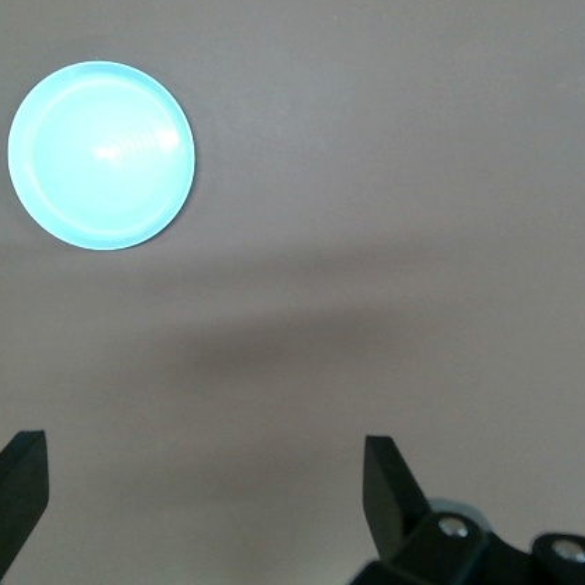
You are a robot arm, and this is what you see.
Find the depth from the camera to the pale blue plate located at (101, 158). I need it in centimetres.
54.7
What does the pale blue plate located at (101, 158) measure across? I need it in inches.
7.3
